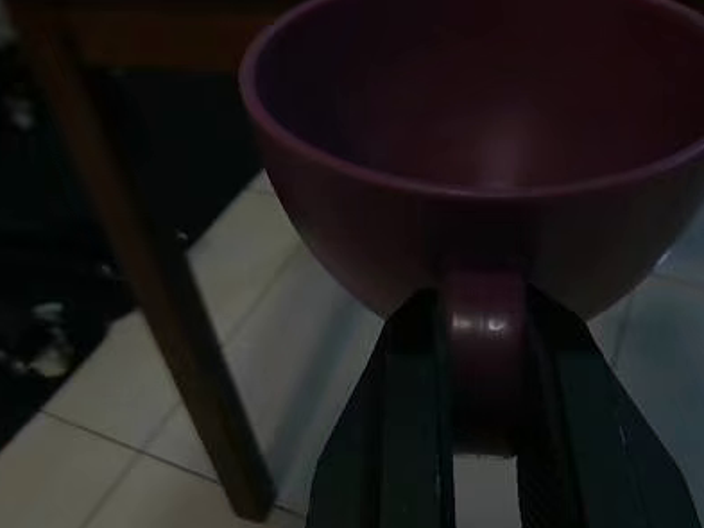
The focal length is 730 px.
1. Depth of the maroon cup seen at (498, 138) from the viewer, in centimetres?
Approximately 17.8 centimetres.
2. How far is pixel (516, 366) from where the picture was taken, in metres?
The depth is 0.094 metres.
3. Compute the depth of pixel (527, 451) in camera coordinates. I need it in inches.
It's 3.6 inches away.
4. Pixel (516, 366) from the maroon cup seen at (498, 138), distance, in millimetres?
96 millimetres or so.
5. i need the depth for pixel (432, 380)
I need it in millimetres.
Roughly 82 millimetres.
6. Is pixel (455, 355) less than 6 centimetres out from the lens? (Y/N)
N
